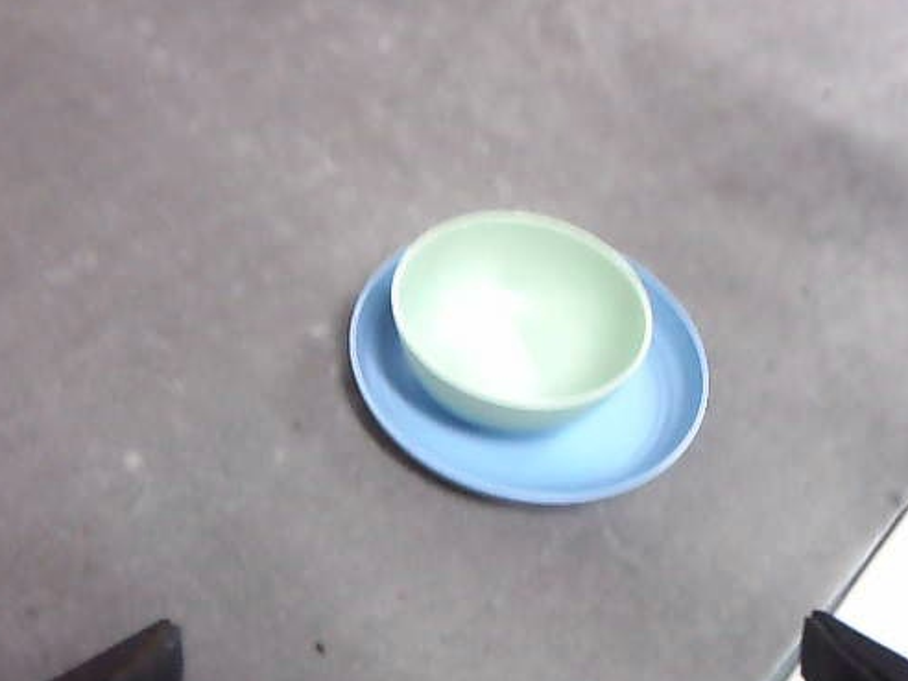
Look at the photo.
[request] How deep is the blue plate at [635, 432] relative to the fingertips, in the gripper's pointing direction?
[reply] about 32.6 cm
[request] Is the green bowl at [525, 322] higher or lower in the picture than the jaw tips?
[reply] higher
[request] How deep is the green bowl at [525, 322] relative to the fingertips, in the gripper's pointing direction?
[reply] about 39.3 cm
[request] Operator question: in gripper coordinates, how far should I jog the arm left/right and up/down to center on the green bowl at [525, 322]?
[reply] right: 1.7 cm; down: 4.0 cm
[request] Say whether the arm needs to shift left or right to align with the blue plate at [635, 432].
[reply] right
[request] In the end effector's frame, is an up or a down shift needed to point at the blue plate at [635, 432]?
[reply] down
